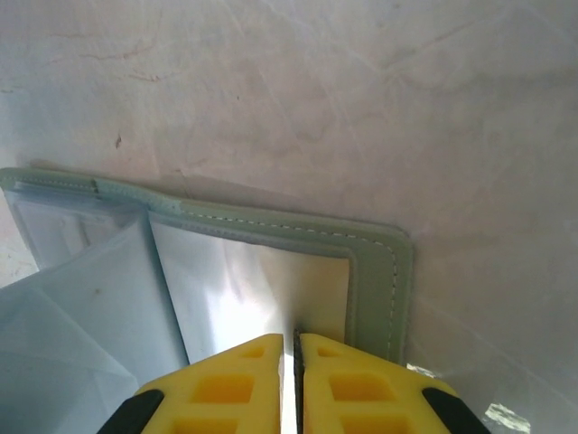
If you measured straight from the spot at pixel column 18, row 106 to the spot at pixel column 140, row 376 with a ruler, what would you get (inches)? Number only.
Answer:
4.1
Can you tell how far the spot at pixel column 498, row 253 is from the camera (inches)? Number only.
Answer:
2.5
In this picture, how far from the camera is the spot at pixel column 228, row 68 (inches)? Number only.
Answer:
3.0
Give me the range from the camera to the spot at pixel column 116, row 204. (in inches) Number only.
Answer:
4.5
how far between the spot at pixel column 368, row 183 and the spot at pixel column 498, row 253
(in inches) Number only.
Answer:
1.0
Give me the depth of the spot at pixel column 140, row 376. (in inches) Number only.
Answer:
4.6
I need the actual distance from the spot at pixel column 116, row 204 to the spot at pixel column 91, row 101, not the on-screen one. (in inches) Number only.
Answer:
1.3
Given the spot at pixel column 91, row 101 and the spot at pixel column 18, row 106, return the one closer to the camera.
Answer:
spot at pixel column 91, row 101
